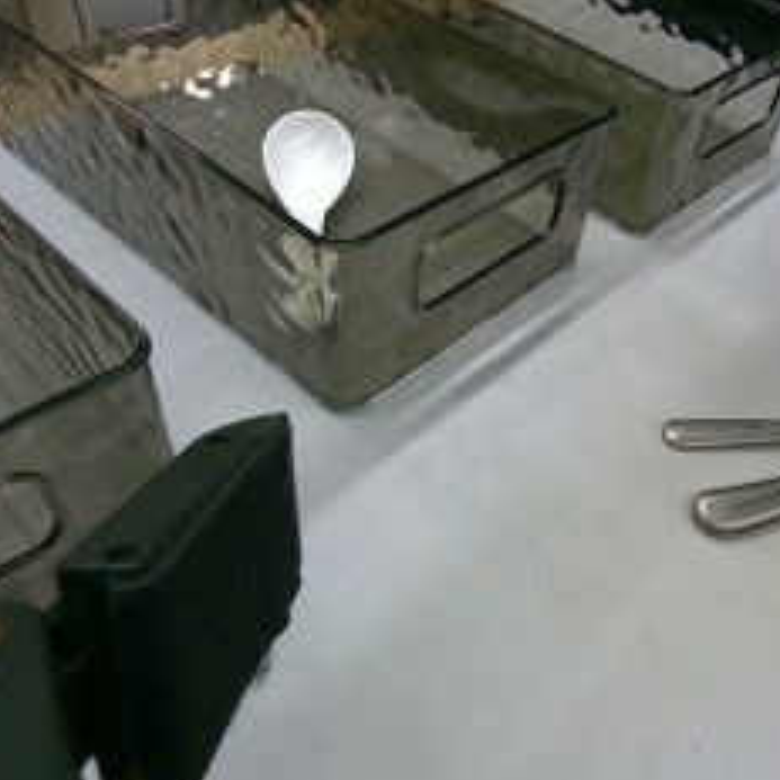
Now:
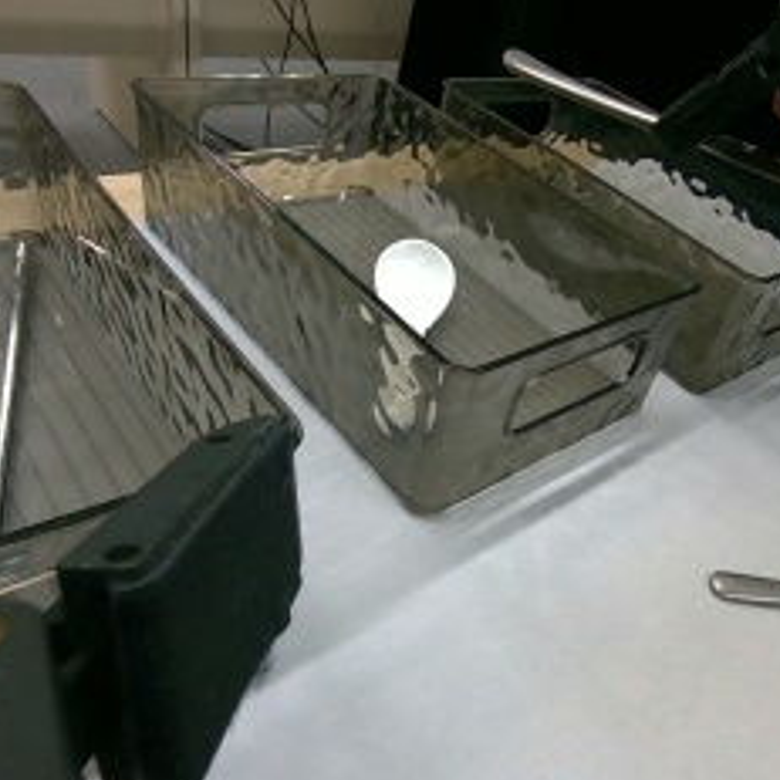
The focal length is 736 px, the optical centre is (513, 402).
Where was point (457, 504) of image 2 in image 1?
[381, 394]
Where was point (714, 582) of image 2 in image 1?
[667, 432]
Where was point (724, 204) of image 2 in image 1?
[651, 18]
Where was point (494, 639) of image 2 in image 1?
[434, 529]
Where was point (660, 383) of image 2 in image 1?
[592, 228]
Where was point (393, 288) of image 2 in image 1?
[285, 169]
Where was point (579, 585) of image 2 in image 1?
[521, 459]
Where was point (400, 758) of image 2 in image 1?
[342, 666]
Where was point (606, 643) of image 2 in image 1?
[554, 514]
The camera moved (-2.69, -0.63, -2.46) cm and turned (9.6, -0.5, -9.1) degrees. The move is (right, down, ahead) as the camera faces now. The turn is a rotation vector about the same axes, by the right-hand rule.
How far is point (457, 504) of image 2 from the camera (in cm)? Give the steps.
Same point in image 1: (381, 394)
Lens distortion: small
Without the rotation = (381, 394) rotated by (-9.6, 0.5, 9.1) degrees = (379, 497)
Disparity in x = 379 - 457 = -78 px
Pixels from centre = 379 - 513 = -134 px
Depth = (focal length * move right - pixels from centre * move ahead) / disparity = (736 * (-2.69) - (-134) * (-2.46)) / (-78) = (-1979.84 - 329.64) / (-78) = -2309.48 / (-78) = 29.6 cm
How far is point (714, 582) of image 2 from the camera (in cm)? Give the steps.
Same point in image 1: (667, 432)
Lens distortion: small
Without the rotation = (667, 432) rotated by (-9.6, 0.5, 9.1) degrees = (661, 583)
Disparity in x = 661 - 714 = -53 px
Pixels from centre = 661 - 513 = 148 px
Depth = (focal length * move right - pixels from centre * move ahead) / disparity = (736 * (-2.69) - 148 * (-2.46)) / (-53) = (-1979.84 - (-364.08)) / (-53) = -1615.76 / (-53) = 30.5 cm
